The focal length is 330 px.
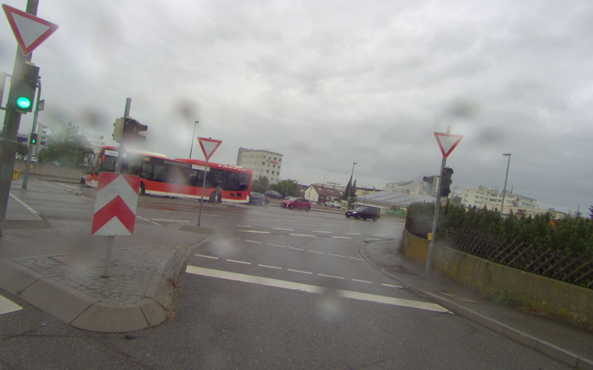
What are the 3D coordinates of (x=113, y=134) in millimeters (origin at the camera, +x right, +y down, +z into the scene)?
(-4511, -1194, 8061)

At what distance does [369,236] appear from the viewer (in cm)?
2092

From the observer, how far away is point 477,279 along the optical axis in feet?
27.0

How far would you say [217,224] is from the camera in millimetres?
14044

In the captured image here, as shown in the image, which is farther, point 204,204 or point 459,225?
point 204,204

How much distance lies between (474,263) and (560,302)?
6.94ft

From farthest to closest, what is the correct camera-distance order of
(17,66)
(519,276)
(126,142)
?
(126,142) → (519,276) → (17,66)

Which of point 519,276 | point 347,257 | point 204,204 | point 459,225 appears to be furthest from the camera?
point 204,204

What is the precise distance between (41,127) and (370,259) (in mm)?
17537

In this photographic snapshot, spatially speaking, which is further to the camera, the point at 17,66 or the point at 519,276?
the point at 519,276

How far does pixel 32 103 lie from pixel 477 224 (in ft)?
34.4

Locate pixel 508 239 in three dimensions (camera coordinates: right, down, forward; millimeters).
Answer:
(4779, 1196, 7623)

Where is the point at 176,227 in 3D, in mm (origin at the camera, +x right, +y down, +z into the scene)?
(-3939, 1333, 10745)

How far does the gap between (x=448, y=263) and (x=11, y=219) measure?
11031 millimetres

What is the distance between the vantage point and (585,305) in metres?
6.05

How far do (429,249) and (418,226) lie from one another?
162 cm

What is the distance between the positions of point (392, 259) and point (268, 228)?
620 cm

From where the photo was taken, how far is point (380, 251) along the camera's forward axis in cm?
1383

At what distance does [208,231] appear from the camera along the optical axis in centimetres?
1073

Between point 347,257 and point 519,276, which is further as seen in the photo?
point 347,257

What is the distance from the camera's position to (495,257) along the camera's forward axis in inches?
323

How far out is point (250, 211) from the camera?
82.6 ft

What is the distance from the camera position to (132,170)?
22.1 metres
